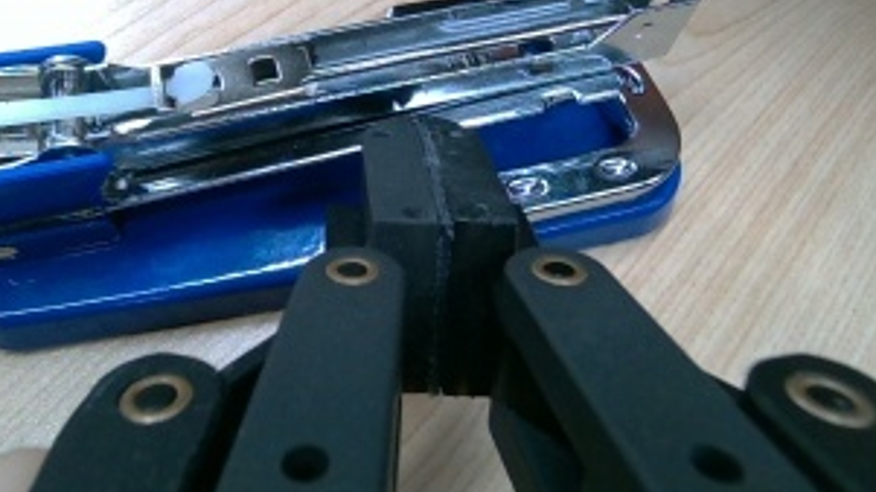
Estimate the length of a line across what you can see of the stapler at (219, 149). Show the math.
True span ~ 4.3 cm
Opposite edges: (204, 55), (245, 311)
Span in pixels = sqrt((245 - 204)**2 + (311 - 55)**2) = 259 px
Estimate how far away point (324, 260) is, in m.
0.074
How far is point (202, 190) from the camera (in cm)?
10.5
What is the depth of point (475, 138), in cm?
9.2
